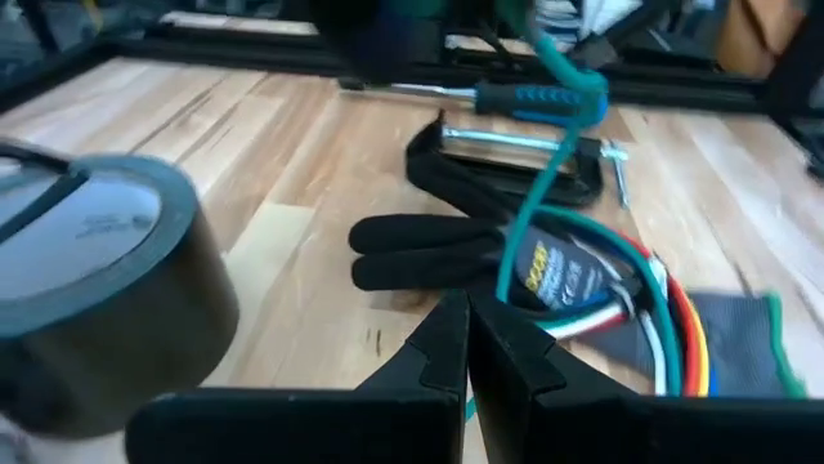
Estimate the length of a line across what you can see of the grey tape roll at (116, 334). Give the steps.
Physical span ≈ 12.2 cm
Opposite edges: (119, 156), (119, 428)
Apparent span = 428 - 156 = 272 px
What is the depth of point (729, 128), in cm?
41.0
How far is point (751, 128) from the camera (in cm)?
41.2
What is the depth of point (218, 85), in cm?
43.6
